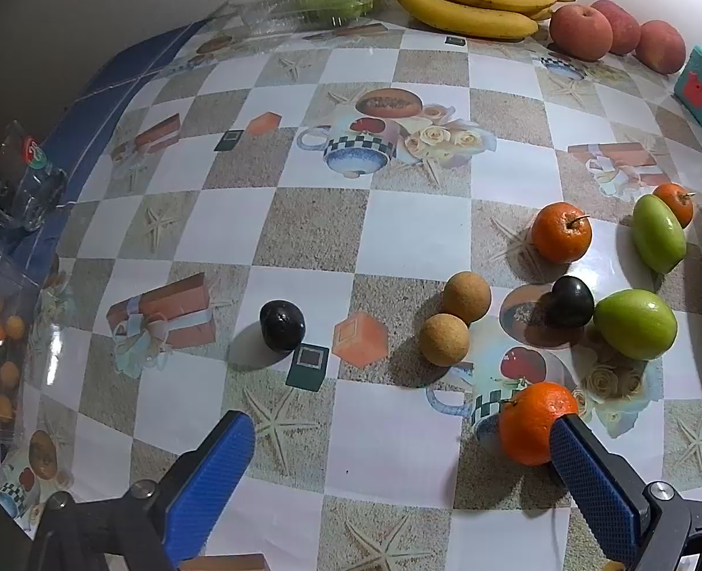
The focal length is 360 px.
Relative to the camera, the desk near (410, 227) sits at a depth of 21.1 cm.
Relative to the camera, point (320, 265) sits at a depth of 20.9 cm.
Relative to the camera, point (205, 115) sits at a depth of 29.0 cm.
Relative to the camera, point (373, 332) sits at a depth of 18.9 cm.
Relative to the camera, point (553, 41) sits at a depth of 28.9 cm.
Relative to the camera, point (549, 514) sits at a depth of 13.4 cm.
